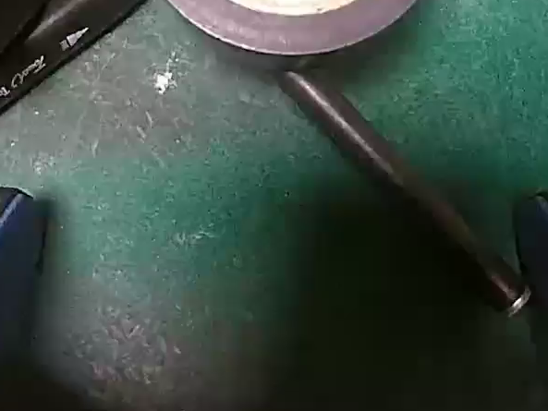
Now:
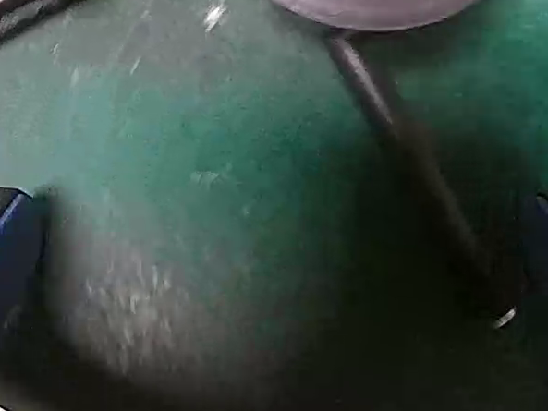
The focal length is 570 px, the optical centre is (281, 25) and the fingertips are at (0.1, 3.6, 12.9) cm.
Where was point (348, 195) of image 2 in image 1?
[330, 224]
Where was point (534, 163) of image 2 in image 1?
[505, 151]
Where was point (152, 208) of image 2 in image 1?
[143, 281]
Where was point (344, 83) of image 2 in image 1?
[304, 116]
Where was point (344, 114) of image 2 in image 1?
[309, 147]
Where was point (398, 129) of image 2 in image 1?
[368, 145]
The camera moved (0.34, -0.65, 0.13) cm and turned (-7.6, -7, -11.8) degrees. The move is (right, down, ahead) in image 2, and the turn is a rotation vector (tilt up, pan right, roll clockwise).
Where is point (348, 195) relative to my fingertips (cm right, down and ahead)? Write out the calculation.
Same point in image 1: (330, 224)
Lens distortion: small
With the camera's turn undone = (330, 224) rotated by (7.6, 7, 11.8) degrees = (364, 158)
Shift in y = 158 − 195 = -37 px
Pixels from centre = 158 − 25 = 133 px
Depth = (focal length × move down − pixels from centre × move ahead) / shift = (570 × (-0.65) − 133 × 0.13) / (-37) = (-370.5 − 17.29) / (-37) = -387.79 / (-37) = 10.5 cm
Right of the camera = (x − centre x) × depth / focal length = (348 − 281) × 10.5 / 570 = 1.2 cm
Down from the camera = (y − centre y) × depth / focal length = (195 − 25) × 10.5 / 570 = 3.1 cm
From the fingertips = (right, down, depth) − fingertips = (1.2, 3.1, 10.5) − (0.1, 3.6, 12.9) = (1.1, -0.5, -2.4) cm
Between the fingers? maybe
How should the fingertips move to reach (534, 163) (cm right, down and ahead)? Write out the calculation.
Same point in image 1: (505, 151)
Lens distortion: significant, but it mostly cancels in the depth
With the camera's turn undone = (505, 151) rotated by (7.6, 7, 11.8) degrees = (558, 130)
Shift in y = 130 − 163 = -33 px
Pixels from centre = 130 − 25 = 105 px
Depth = (focal length × move down − pixels from centre × move ahead) / shift = (570 × (-0.65) − 105 × 0.13) / (-33) = (-370.5 − 13.65) / (-33) = -384.15 / (-33) = 11.6 cm
Right of the camera ≈ 5.7 cm
Down from the camera ≈ 3.1 cm
From the fingertips = (right, down, depth) − fingertips = (5.7, 3.1, 11.6) − (0.1, 3.6, 12.9) = (5.6, -0.5, -1.3) cm
Between the fingers? no
